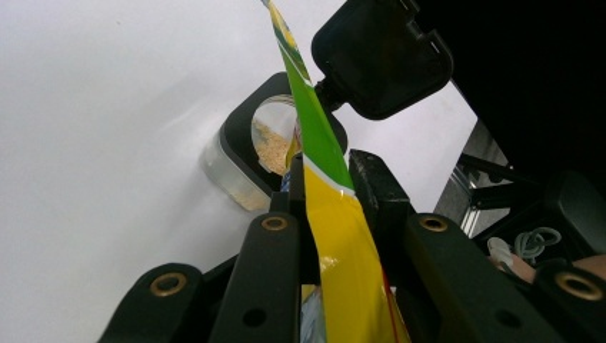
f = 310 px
**Is point x=396, y=47 less than 7 centimetres from the camera? Answer in JSON.**
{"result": false}

**depth from camera for the pinched bag at x=325, y=177
Answer in centimetres. Answer in JSON.**
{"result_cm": 8.9}

**Estimate how far from the lens point x=385, y=155 is. Answer in centimetres. Answer in JSON.**
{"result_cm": 35.2}

**How far off is point x=240, y=30 from whoever took this picture? Answer in centimetres. Answer in JSON.**
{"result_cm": 29.1}

